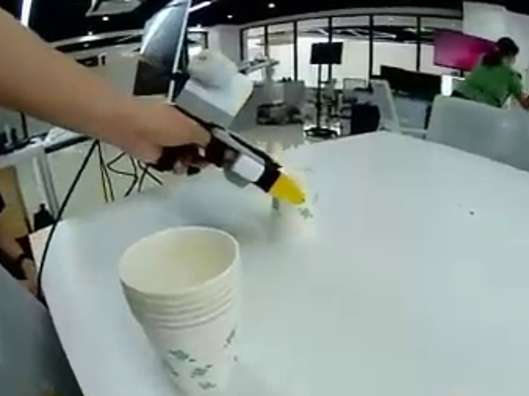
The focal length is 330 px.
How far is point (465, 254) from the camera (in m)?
0.389
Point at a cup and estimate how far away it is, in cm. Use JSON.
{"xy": [179, 271], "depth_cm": 22.2}
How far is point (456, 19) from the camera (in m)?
3.615
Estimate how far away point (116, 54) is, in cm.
458.5
